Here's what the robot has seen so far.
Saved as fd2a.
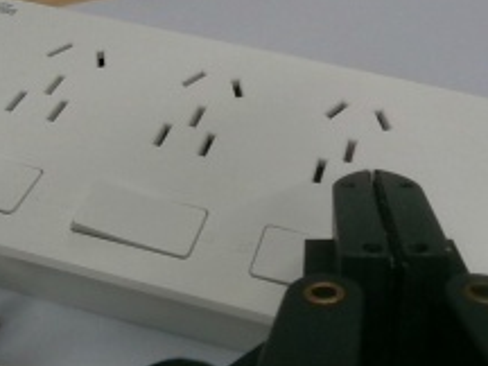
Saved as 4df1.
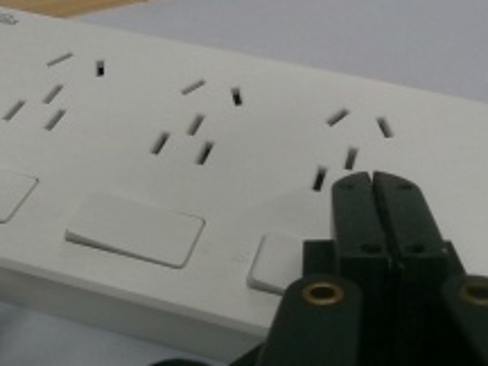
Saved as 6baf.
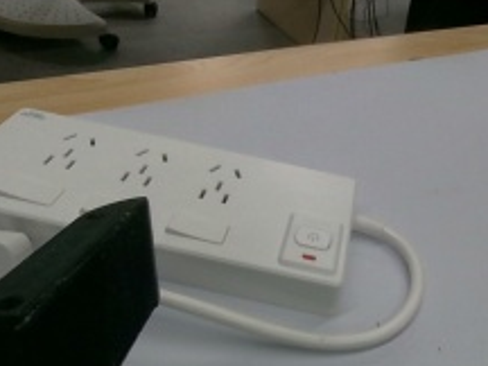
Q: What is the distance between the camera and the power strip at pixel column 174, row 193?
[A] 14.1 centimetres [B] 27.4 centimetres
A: [B]
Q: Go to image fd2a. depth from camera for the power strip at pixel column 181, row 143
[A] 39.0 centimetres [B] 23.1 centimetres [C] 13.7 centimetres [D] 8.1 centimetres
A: [C]
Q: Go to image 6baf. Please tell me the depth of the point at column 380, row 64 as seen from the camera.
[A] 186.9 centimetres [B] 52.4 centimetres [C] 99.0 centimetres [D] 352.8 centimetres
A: [B]
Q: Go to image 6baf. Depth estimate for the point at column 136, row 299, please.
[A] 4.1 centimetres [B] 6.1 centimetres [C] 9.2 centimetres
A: [C]
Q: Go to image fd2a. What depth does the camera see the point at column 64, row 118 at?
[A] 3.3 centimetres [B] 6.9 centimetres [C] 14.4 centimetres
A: [C]
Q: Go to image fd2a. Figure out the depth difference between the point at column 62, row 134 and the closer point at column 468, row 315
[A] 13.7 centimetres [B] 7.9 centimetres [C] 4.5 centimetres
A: [B]
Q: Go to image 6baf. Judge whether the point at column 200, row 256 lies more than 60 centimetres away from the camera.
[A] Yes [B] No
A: [B]
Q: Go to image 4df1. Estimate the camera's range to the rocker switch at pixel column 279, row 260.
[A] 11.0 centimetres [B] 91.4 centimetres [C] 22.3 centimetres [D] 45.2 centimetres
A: [A]
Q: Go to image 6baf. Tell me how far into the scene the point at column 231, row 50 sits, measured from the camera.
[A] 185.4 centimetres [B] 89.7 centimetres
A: [A]
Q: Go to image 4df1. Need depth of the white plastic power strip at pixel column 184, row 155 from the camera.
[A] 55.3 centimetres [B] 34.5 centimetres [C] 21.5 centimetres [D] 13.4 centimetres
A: [D]
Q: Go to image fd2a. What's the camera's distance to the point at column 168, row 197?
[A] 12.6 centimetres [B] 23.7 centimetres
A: [A]
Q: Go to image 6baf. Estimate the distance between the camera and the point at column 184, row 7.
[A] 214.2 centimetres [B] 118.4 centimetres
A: [A]
